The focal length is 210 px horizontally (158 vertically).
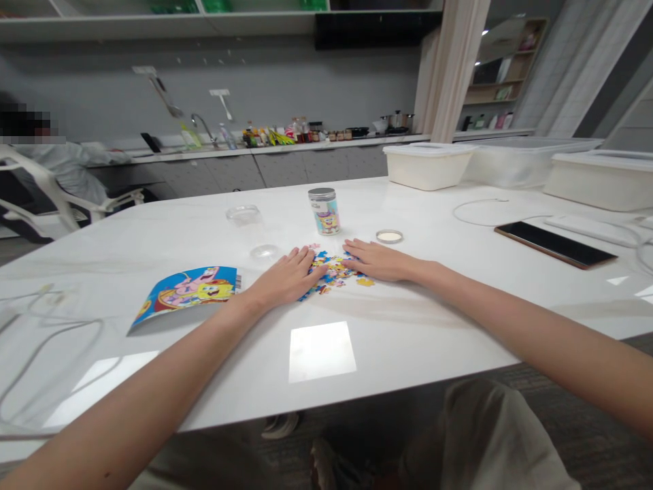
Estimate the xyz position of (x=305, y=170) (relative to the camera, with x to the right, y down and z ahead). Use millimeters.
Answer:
(-184, -929, 2011)

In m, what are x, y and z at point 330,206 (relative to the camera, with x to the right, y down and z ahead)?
(0.010, -0.100, 0.421)

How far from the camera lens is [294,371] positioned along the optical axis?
1.867 meters

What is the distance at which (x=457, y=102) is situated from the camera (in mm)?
1506

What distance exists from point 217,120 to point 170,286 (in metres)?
2.525

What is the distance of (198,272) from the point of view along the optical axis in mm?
359

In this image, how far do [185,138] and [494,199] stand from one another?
8.770 ft

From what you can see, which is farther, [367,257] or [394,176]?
[394,176]

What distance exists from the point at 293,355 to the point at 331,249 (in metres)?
2.172

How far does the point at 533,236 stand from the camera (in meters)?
0.360

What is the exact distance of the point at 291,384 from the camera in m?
1.791

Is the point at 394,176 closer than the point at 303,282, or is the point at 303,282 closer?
the point at 303,282

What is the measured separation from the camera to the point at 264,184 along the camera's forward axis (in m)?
2.107

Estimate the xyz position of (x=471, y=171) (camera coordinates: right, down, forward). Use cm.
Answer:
(48.7, -32.9, 65.9)

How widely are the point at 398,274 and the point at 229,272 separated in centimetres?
27.4

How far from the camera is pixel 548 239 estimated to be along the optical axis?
1.137ft

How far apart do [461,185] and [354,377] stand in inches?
88.73

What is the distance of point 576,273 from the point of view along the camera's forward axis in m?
0.275

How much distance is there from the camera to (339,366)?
1940mm

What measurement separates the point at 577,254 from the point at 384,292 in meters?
0.335
